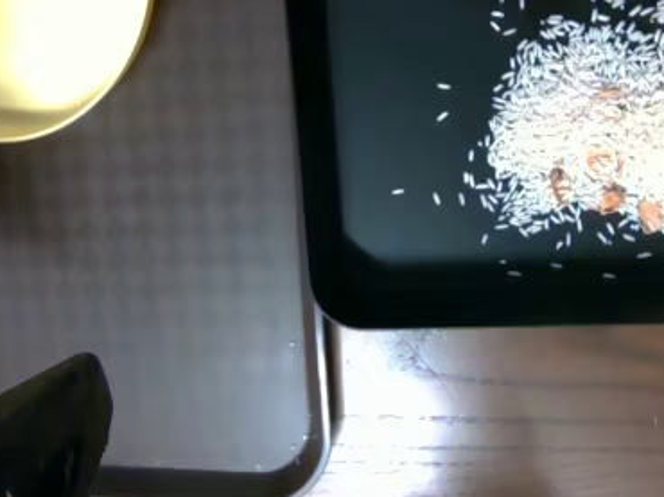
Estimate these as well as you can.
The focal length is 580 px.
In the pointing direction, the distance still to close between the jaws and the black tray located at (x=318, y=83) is 226 millimeters.
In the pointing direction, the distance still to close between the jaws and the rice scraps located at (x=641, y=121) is 202 millimeters.
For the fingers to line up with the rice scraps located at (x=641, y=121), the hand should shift 125 millimeters to the right.
